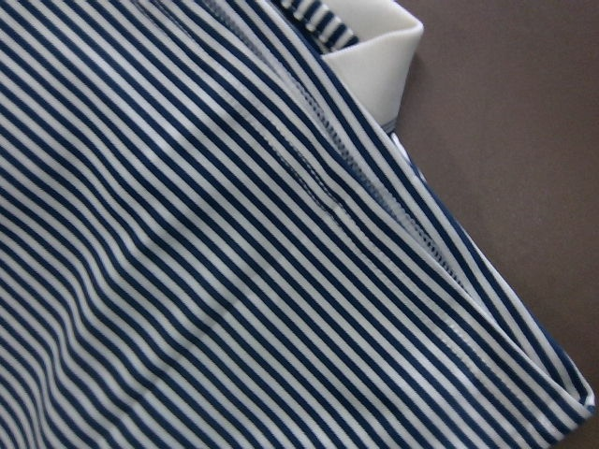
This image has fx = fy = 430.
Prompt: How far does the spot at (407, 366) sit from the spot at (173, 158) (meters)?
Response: 0.123

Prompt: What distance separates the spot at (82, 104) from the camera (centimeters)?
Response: 17.1

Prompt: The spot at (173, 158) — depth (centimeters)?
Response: 16.9

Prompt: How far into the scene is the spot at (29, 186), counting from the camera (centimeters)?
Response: 17.3

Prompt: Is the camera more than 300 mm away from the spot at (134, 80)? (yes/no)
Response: No

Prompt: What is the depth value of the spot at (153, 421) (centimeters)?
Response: 17.3

